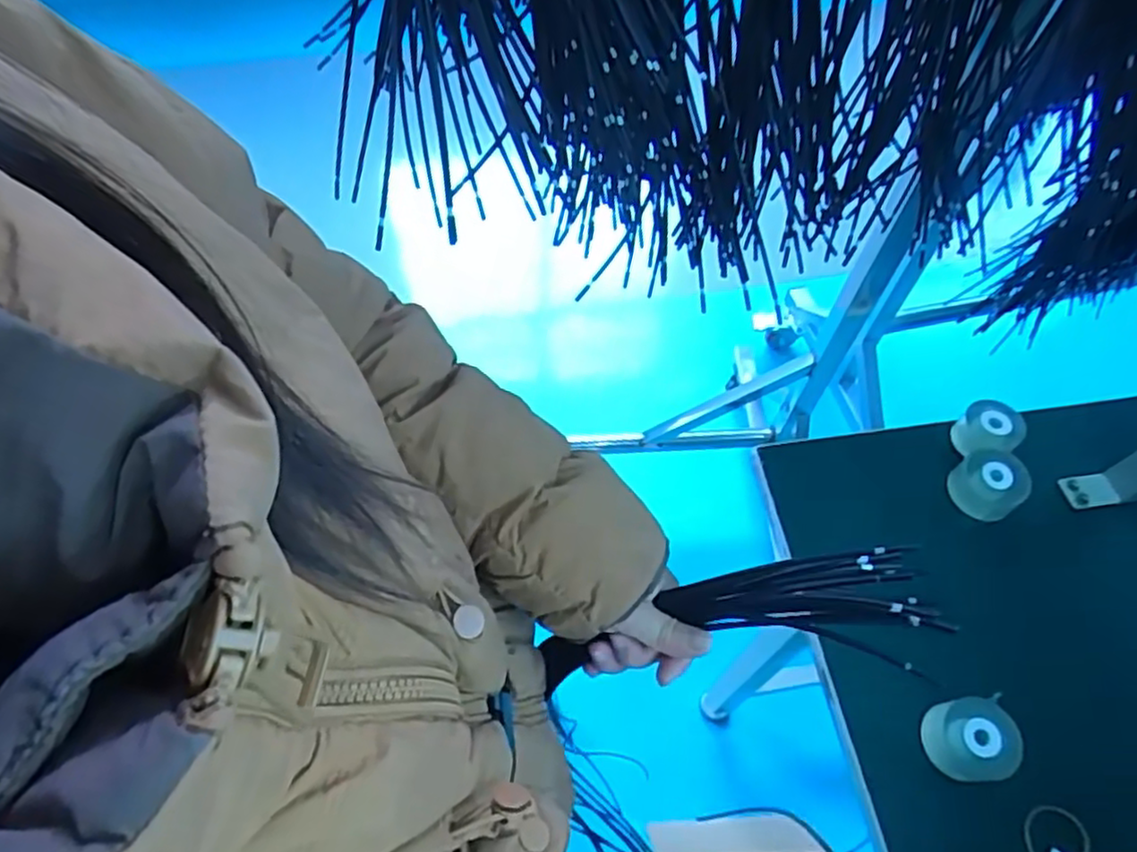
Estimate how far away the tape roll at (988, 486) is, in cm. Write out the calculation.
Edge pixels: (946, 486), (1031, 486)
True size: about 7.6 cm
Apparent size = 1031 - 946 = 85 px
Focal length: about 700 px
Distance from the camera = focal length * true size / apparent size = 700 * 7.6 / 85 = 62.6 cm
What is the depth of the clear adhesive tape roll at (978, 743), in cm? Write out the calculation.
Edge pixels: (920, 739), (1023, 739)
True size: about 7.5 cm
Apparent size = 1023 - 920 = 103 px
Distance from the camera = focal length * true size / apparent size = 700 * 7.5 / 103 = 51.0 cm
